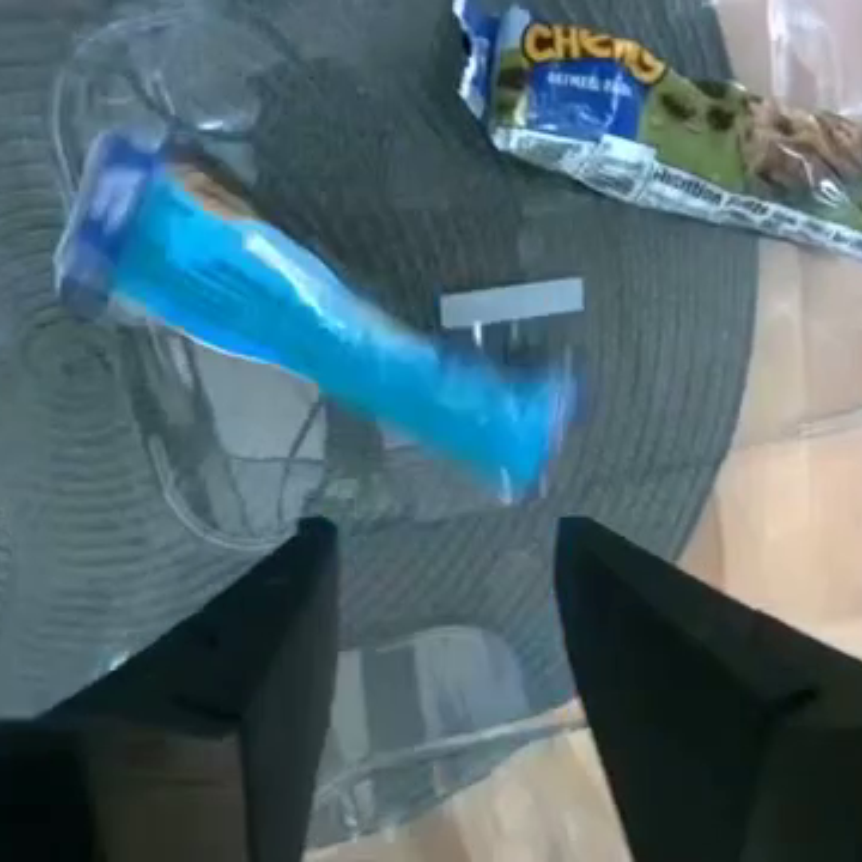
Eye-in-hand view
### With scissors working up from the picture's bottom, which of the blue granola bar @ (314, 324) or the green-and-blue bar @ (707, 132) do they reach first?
The blue granola bar

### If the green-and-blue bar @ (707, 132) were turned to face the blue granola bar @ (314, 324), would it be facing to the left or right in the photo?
Left

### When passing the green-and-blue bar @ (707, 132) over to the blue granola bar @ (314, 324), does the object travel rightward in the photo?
No

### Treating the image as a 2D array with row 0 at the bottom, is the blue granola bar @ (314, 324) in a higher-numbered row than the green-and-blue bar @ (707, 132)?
No

